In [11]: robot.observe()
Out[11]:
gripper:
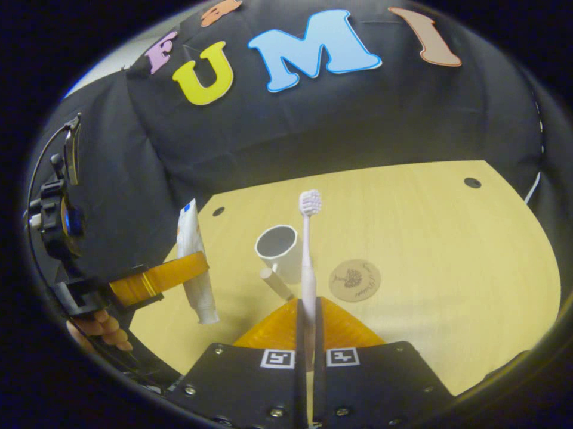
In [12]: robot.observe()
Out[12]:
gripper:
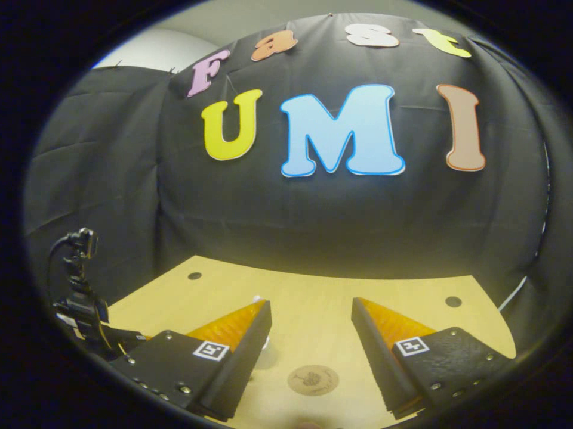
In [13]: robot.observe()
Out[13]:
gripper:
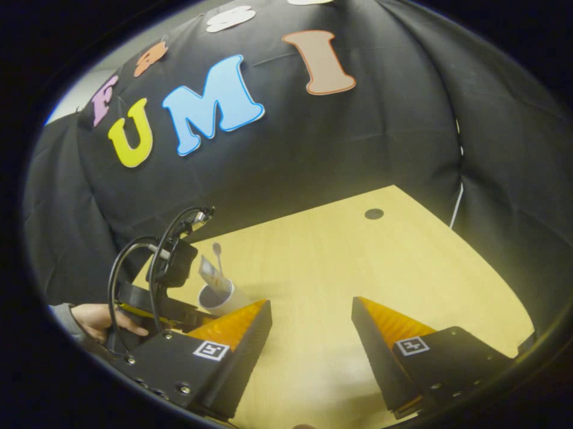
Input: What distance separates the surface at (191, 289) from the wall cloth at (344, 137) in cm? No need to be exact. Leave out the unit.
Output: 68
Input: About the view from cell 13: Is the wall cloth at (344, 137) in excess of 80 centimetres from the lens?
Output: No.
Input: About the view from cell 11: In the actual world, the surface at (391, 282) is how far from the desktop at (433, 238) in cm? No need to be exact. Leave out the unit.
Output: 14
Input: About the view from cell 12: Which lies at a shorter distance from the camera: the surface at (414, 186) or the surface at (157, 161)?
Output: surface at (414, 186)
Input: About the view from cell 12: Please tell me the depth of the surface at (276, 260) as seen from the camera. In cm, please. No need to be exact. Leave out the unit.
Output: 67
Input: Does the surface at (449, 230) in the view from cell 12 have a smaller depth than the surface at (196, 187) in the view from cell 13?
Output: Yes.
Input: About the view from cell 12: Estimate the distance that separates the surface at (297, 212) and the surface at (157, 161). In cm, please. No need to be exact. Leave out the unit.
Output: 88
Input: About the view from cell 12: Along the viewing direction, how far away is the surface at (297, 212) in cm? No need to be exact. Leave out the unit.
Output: 59
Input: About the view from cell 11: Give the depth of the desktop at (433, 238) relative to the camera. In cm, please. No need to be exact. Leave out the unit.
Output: 28
